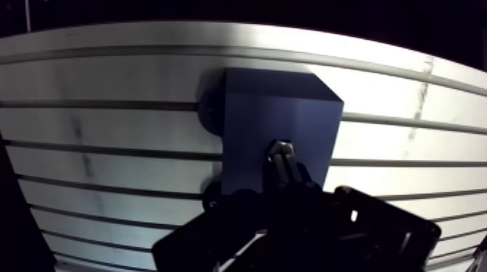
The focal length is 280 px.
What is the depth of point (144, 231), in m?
0.313
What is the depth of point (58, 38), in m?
0.205
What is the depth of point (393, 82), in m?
0.226
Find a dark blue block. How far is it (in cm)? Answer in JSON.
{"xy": [282, 107], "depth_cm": 16.5}
